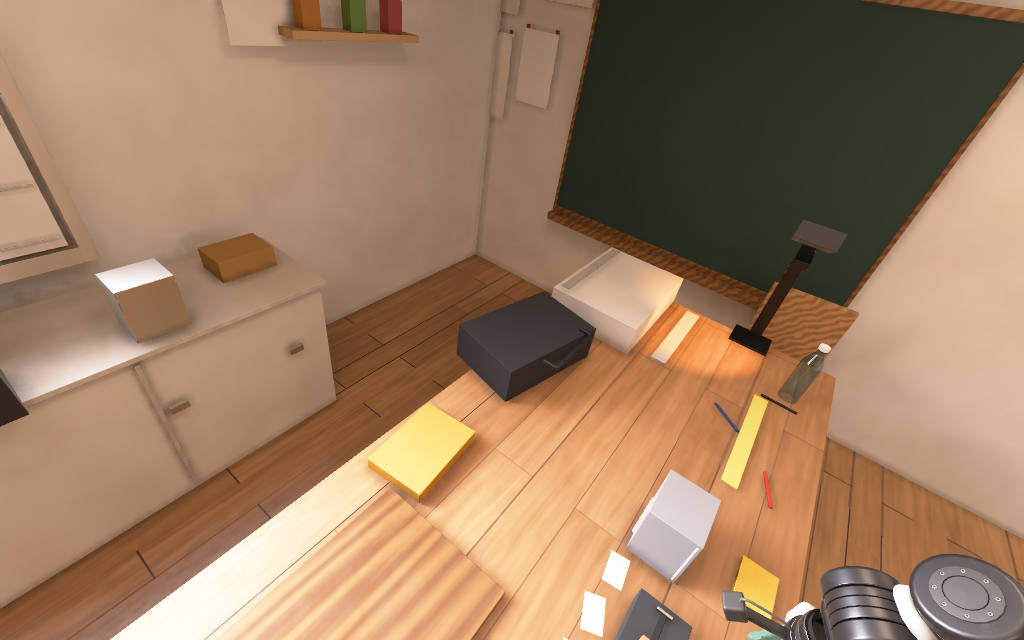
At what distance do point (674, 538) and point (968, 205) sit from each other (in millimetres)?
2014

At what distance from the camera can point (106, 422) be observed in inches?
55.72

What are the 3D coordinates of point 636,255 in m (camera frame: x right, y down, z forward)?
(0.763, -0.396, 2.678)

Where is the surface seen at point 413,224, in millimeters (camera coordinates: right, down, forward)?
(-662, -642, 2937)

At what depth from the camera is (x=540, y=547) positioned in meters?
1.083

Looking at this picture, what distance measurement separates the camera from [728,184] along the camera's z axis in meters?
2.268

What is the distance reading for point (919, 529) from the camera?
7.118ft

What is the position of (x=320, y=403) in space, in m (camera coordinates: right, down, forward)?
(-0.962, 0.419, 2.194)

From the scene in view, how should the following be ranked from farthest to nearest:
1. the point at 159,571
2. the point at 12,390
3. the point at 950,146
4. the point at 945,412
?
the point at 945,412 > the point at 950,146 > the point at 159,571 > the point at 12,390

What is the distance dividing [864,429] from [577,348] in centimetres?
206.6

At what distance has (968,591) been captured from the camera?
0.374 meters

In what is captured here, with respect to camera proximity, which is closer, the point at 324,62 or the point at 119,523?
the point at 119,523

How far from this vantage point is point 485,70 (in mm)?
2813

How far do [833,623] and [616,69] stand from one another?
8.372ft

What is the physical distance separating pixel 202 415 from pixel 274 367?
302mm

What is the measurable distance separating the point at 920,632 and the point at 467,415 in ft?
3.642

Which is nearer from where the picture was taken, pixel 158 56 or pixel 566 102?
pixel 158 56

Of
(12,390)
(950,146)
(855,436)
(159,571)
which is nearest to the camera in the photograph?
(12,390)

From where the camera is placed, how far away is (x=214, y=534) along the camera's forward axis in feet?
5.533

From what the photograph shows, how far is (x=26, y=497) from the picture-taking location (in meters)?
1.330

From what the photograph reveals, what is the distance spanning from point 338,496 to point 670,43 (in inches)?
95.66

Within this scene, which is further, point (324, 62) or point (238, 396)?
point (324, 62)

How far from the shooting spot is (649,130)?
2.388 meters
